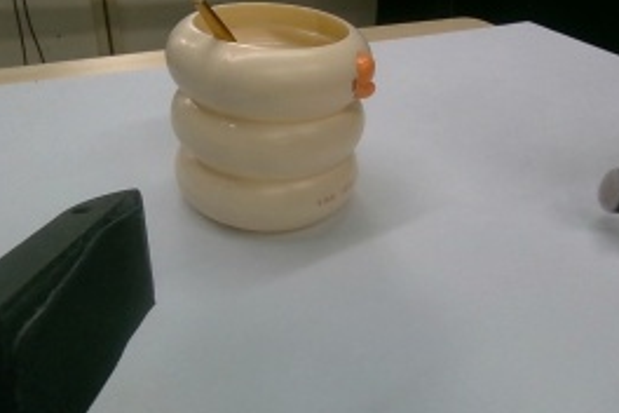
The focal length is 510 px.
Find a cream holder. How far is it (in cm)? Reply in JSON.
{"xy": [273, 87], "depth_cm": 22.1}
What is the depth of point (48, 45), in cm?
135.4
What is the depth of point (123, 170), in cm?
30.9
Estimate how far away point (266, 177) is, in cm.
24.7
